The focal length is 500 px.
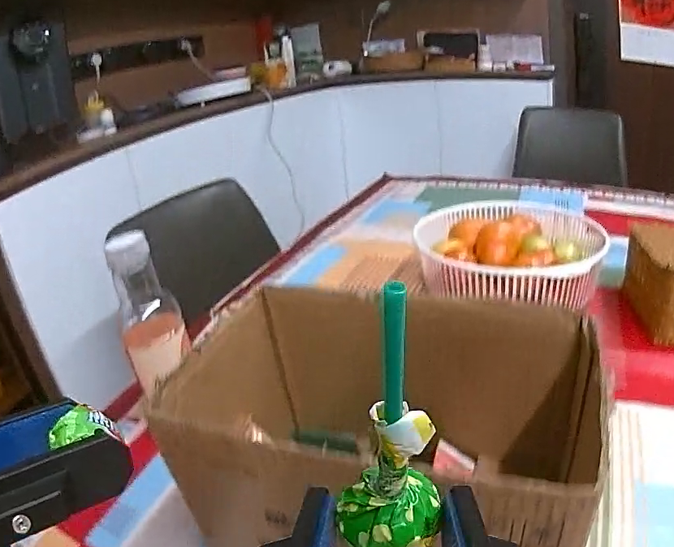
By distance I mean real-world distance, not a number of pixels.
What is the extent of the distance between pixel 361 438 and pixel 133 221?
27.37 inches

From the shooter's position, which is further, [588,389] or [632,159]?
[632,159]

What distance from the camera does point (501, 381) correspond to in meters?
0.320

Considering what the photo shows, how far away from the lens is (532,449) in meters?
0.332

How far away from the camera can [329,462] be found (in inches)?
7.96

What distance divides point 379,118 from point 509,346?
6.229ft

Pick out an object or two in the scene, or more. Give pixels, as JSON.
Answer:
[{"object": "box", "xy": [329, 437]}]

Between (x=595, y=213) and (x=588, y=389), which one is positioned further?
(x=595, y=213)

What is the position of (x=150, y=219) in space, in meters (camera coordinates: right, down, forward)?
(-0.361, -0.115, 0.928)

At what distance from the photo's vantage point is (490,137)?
1.908 meters

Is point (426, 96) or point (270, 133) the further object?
point (426, 96)

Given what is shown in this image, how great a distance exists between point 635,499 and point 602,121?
1.567m

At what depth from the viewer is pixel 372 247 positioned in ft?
2.727

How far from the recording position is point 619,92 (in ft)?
6.549

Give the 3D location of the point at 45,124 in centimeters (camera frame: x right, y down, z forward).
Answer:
(-83.7, -46.2, 122.4)

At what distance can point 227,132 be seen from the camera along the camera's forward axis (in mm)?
1476

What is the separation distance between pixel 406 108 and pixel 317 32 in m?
0.708

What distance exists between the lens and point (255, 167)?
5.289 feet
